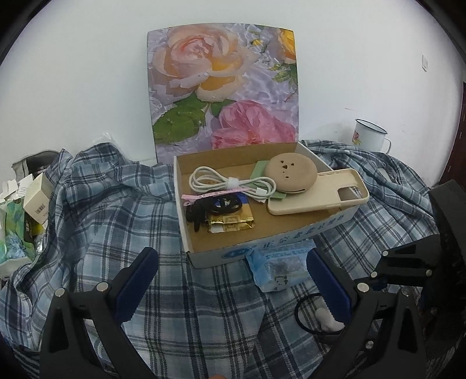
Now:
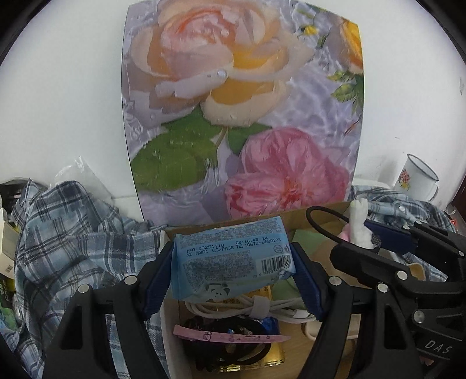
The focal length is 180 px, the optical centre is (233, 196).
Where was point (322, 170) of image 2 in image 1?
[272, 125]
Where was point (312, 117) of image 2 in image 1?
[260, 93]
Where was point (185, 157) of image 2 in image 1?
[187, 120]
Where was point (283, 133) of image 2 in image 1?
[243, 104]
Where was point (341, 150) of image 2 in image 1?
[284, 112]
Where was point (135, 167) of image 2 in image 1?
[156, 128]
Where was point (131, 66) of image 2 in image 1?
[154, 70]
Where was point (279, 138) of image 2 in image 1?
[241, 107]
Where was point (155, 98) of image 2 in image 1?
[169, 88]
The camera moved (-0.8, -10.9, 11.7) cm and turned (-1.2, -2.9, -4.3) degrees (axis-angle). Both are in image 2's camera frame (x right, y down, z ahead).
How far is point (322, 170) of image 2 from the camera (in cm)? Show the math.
In image 1: (272, 125)
Lens distortion: too large to triangulate
Depth ≈ 20.6 cm
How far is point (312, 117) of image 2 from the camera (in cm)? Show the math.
In image 1: (260, 93)
Lens distortion: too large to triangulate
Depth ≈ 17.4 cm
